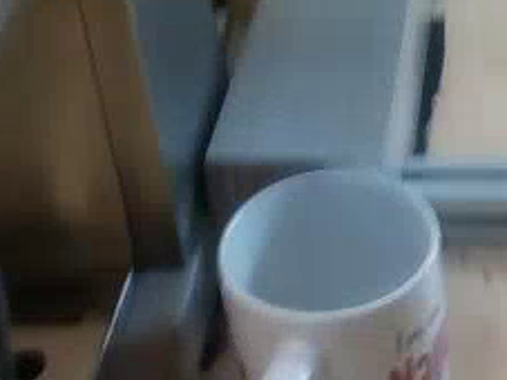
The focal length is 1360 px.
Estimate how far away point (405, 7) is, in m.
0.66
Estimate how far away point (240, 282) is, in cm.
48.6
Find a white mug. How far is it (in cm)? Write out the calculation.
Position in the image: (329, 258)
Opposite edges: (243, 364), (445, 337)
Span in the image = √((445 - 243)² + (364 - 337)²) = 204 px
True span ≈ 7.2 cm
Distance = focal length · true span / span in the image = 1360 · 7.2 / 204 = 48.0 cm
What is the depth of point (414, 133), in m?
0.68
